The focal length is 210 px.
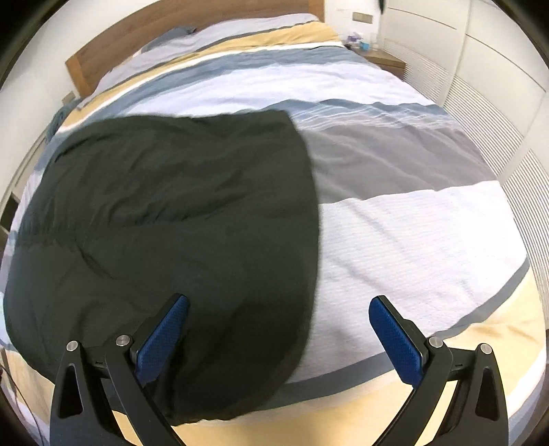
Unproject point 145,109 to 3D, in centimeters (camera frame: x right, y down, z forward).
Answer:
(-39.3, -36.7, 45.0)

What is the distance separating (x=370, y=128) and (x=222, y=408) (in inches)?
17.11

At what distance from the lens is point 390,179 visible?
10.14 inches

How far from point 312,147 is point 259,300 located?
0.763 feet

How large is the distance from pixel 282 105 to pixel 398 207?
11.39 inches

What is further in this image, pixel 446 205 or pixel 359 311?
pixel 446 205

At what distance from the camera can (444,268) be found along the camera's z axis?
196 mm

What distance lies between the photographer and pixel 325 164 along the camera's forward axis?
27.4 centimetres

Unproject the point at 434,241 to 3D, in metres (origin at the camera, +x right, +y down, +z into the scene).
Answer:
(0.192, 0.009, 0.212)

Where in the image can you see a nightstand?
(384, 59)

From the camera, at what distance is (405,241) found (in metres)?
0.215

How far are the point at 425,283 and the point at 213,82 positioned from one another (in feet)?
2.186

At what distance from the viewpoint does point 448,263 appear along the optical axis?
19.7 cm

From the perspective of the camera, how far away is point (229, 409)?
134 millimetres

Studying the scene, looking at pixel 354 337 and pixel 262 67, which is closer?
pixel 354 337

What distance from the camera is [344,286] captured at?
199 millimetres

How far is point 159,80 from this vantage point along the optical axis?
59.8 cm
